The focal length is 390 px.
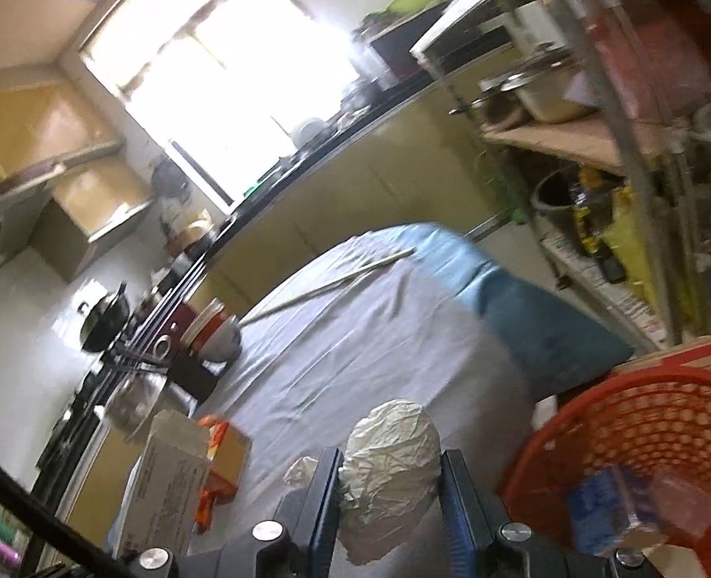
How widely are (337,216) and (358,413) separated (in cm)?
141.2

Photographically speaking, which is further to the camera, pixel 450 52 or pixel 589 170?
pixel 450 52

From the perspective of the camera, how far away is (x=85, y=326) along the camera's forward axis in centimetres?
129.9

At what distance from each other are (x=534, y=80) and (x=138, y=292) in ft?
7.128

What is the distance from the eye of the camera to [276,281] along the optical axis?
72.09 inches

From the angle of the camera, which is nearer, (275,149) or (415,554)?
(415,554)

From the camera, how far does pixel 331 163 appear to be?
1606 mm

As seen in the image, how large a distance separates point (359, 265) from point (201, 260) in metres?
1.318

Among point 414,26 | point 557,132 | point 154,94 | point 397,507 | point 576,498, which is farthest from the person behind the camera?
point 154,94

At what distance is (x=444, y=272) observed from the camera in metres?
0.444

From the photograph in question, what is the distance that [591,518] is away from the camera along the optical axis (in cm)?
21.9

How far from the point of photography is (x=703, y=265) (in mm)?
376

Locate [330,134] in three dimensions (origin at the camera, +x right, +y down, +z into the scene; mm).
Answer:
(-123, -727, 1701)

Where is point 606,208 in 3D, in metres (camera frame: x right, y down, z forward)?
(0.501, -0.187, 0.657)

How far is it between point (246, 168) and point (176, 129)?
0.548 meters

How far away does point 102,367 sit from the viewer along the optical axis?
1.287 meters

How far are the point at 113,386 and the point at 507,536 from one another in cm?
118.7

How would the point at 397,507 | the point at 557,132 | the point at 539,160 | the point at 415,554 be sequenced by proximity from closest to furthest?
the point at 397,507, the point at 415,554, the point at 557,132, the point at 539,160

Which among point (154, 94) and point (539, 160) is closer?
point (539, 160)

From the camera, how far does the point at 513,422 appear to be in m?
0.265

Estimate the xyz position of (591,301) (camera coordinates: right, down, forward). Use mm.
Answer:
(687, 12, 980)

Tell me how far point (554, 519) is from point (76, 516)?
96.6cm

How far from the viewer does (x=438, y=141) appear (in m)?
1.543
